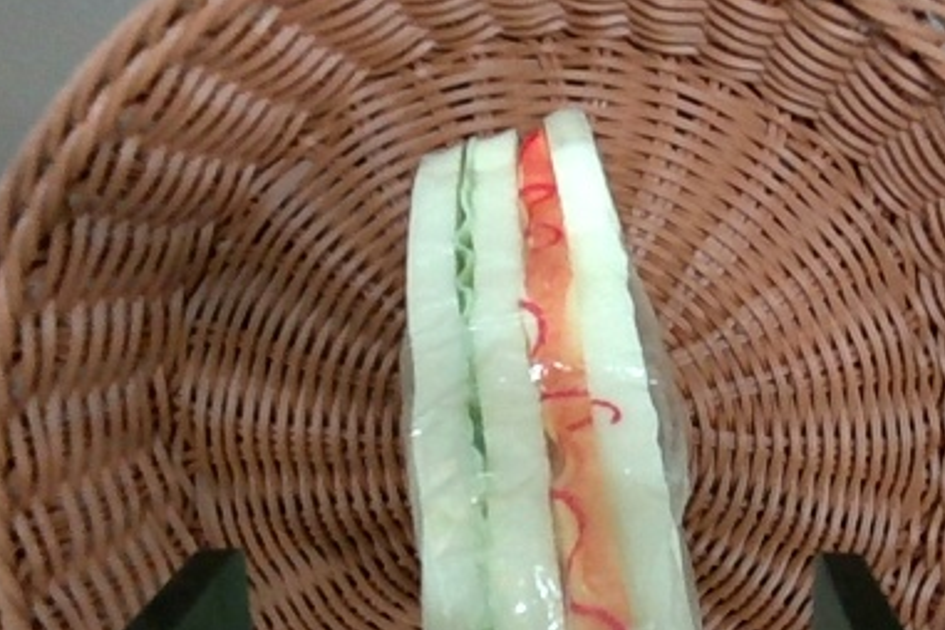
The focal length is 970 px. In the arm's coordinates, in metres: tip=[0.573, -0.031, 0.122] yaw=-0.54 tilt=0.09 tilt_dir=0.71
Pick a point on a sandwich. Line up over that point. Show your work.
Sandwich: at (544, 474)
Where the gripper would land: (540, 547)
Gap right in the image ≈ 0.001 m
Gap up in the image ≈ 0.011 m
Image right, in the arm's axes = (cos(yaw), sin(yaw)) = (cos(-0.54), sin(-0.54)) = (0.858, -0.514)
Image up, in the arm's axes = (-sin(yaw), cos(yaw)) = (0.514, 0.858)
Move = gap right × image right + gap up × image up = 0.001 × (0.858, -0.514) + 0.011 × (0.514, 0.858) = (0.007, 0.009) m
New position = tip + move = (0.573, -0.031) + (0.007, 0.009) = (0.580, -0.022) m
Distance to move = √(0.007² + 0.009²) = 0.011 m
Already lined up (within 0.02 m)? 0.011 < 0.02, so yes
